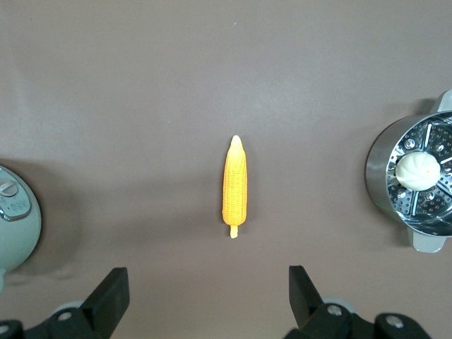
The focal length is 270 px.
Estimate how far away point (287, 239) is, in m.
0.601
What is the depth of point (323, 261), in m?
0.607
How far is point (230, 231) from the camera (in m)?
0.594
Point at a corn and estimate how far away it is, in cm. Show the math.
Position in the image: (234, 181)
Opposite edges: (234, 135), (234, 237)
Apparent size = 237 - 135 = 102 px
Actual size ≈ 21.3 cm
Depth = focal length · actual size / apparent size = 270 · 21.3 / 102 = 56.4 cm
